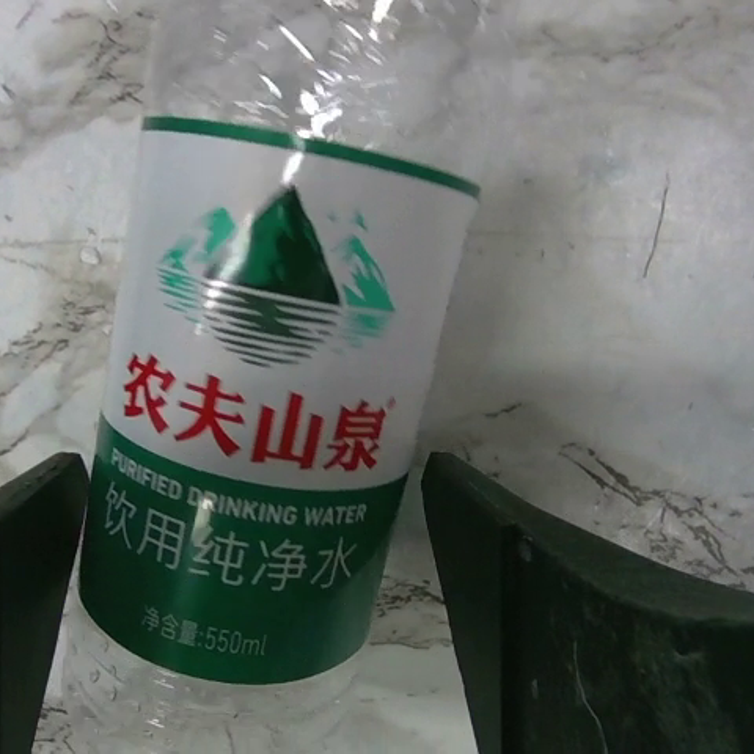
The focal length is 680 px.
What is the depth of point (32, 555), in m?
0.115
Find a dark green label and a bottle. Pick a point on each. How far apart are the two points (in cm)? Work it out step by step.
Dark green label: pixel (233, 566), depth: about 11.6 cm
Bottle: pixel (307, 197), depth: about 10.5 cm
Difference across the image: about 6.1 cm
Depth difference = 11.6 - 10.5 = 1.1 cm
Straight-line distance = sqrt(difference across the image^2 + depth difference^2) = sqrt(6.1^2 + 1.1^2) = 6.2 cm
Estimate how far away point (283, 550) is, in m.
0.117
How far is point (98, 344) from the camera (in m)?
0.186
